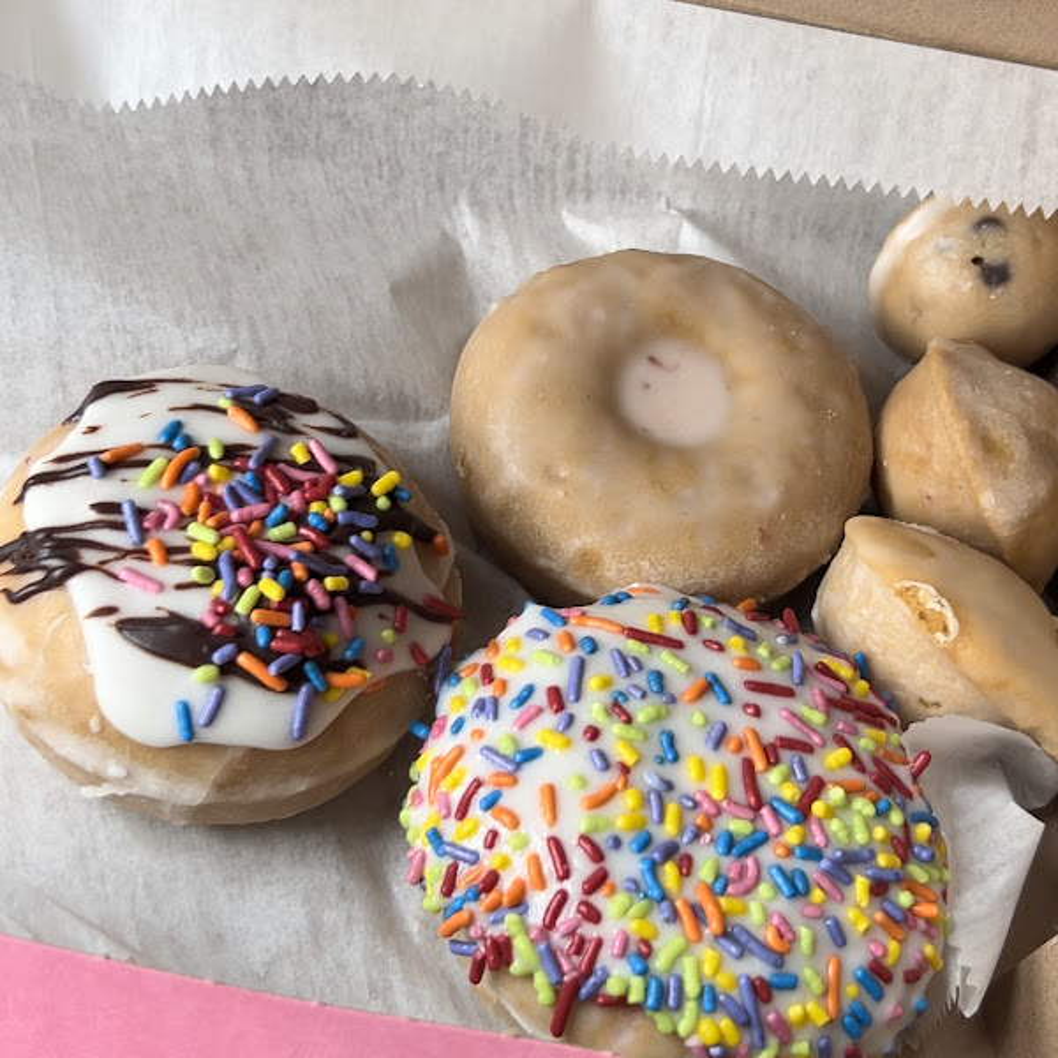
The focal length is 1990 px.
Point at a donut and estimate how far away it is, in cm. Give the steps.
Location: (678, 834)
Edge pixels: (418, 729), (942, 946)
Apparent span = √((942 − 418)² + (946 − 729)²) = 567 px
Real span ≈ 9.4 cm
Distance = focal length × real span / apparent span = 1990 × 9.4 / 567 = 33.0 cm
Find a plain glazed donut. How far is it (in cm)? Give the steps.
Location: (658, 431)
Edge pixels: (454, 402), (870, 459)
Apparent span = √((870 − 454)² + (459 − 402)²) = 420 px
Real span ≈ 8.1 cm
Distance = focal length × real span / apparent span = 1990 × 8.1 / 420 = 38.4 cm
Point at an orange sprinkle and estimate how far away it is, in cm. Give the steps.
Location: (833, 986)
Edge pixels: (834, 956), (834, 1020)
Apparent span = 1020 − 956 = 64 px
Real span ≈ 1.0 cm
Distance = focal length × real span / apparent span = 1990 × 1.0 / 64 = 31.1 cm
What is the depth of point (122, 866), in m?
0.357
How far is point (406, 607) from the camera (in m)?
0.355
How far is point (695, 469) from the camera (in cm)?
37.8
